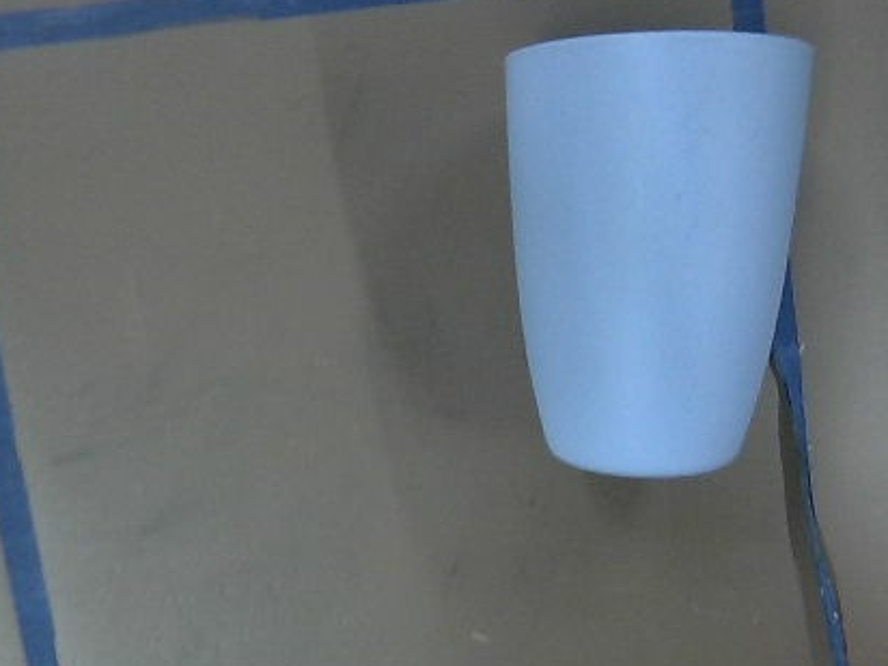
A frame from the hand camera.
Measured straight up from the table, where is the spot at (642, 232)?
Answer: 5.8 centimetres
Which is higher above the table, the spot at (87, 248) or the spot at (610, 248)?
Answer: The spot at (610, 248)
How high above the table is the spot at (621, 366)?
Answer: 5.6 centimetres
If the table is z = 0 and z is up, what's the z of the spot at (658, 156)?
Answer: 6.1 centimetres
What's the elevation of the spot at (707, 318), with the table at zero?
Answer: 5.8 centimetres
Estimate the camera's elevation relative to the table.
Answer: 30.2 centimetres
